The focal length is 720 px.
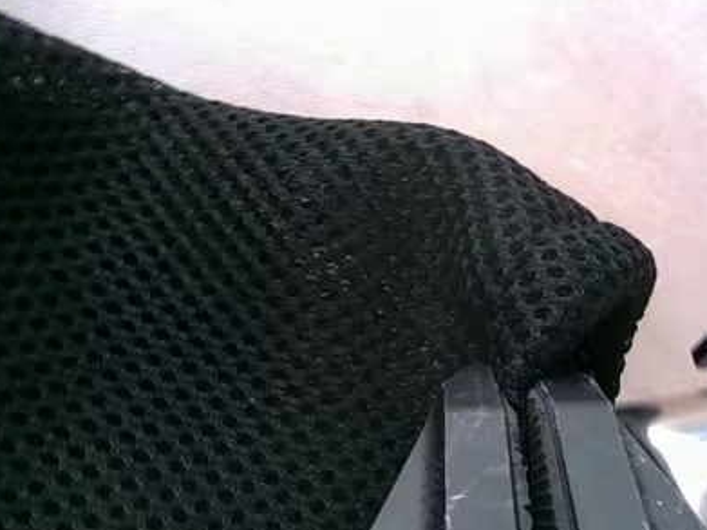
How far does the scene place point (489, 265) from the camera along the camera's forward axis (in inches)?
3.62

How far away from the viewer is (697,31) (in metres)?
0.23

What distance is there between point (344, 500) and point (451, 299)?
30 mm

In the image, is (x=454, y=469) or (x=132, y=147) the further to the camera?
(x=132, y=147)

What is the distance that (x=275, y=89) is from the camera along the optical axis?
153mm

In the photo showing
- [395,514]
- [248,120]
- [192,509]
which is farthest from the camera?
[248,120]

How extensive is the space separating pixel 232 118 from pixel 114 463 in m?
0.05

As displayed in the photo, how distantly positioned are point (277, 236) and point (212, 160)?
1.5cm

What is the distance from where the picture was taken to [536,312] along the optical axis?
3.23 inches

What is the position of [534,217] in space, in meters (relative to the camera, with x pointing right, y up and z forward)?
(0.024, 0.006, 0.095)

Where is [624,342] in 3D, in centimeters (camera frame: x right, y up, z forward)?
(3.7, -1.0, 9.2)

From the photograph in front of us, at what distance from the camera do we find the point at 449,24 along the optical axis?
182mm

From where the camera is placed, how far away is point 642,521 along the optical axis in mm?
58

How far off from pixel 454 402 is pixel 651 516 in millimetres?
23

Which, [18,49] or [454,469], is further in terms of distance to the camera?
[18,49]

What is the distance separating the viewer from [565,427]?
0.07 metres

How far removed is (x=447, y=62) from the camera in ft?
0.58

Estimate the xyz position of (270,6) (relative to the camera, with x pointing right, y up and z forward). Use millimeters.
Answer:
(-17, 55, 160)

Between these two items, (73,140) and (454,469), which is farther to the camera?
(73,140)

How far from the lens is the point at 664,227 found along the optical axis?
191 millimetres

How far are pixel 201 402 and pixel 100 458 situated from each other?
14 millimetres

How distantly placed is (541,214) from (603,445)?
1.53 inches

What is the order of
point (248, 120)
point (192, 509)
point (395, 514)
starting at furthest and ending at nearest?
1. point (248, 120)
2. point (192, 509)
3. point (395, 514)
